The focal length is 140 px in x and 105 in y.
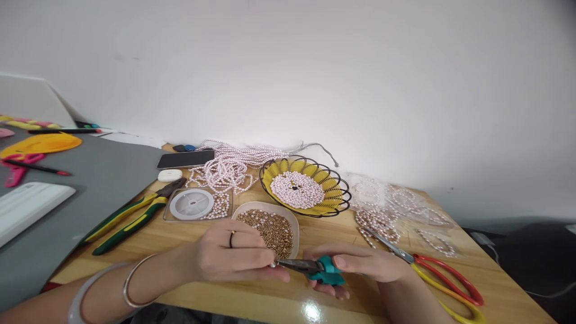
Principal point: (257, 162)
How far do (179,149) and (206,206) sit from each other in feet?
0.834

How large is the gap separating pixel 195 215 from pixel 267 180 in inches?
7.06

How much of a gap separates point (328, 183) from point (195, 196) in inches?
13.01

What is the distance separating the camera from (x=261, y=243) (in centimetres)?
14.1

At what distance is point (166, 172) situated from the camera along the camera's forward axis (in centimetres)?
34.6

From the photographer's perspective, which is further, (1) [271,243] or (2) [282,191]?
(2) [282,191]

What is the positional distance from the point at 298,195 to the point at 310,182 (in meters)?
0.071

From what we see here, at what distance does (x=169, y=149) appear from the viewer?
1.467ft

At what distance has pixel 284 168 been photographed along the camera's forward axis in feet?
1.333

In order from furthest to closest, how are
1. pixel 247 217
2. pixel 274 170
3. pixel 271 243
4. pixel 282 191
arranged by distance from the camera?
pixel 274 170, pixel 282 191, pixel 247 217, pixel 271 243

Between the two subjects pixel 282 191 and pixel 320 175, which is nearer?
pixel 282 191

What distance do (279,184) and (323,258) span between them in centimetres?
20.7

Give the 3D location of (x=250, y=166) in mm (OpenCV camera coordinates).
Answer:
(-21, 17, 422)

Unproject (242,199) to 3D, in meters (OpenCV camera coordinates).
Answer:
(-0.037, 0.116, 0.334)

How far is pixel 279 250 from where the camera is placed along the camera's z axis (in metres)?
0.252

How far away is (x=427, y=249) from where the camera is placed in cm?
30.1

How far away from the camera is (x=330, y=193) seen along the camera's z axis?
0.348 metres

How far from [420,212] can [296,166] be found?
0.359 meters

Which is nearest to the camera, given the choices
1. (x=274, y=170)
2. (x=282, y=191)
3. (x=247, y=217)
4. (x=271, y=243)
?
(x=271, y=243)

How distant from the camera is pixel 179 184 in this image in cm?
32.5

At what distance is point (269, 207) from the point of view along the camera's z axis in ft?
1.040

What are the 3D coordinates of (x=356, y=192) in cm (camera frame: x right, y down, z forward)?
(26.6, 10.8, 37.8)
